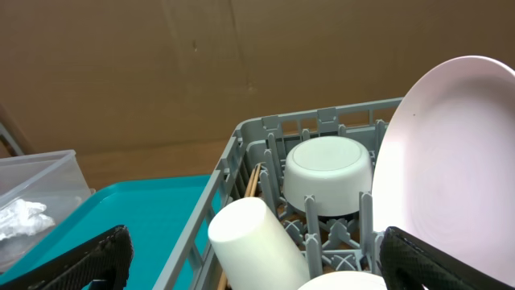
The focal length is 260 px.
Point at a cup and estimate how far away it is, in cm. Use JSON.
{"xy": [261, 260], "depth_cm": 20.9}
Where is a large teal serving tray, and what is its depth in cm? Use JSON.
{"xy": [149, 205], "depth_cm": 46.7}
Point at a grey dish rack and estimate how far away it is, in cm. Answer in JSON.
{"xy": [263, 130], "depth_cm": 46.1}
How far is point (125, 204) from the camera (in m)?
0.49
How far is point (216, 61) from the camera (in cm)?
59.3
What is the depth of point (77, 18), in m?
0.61
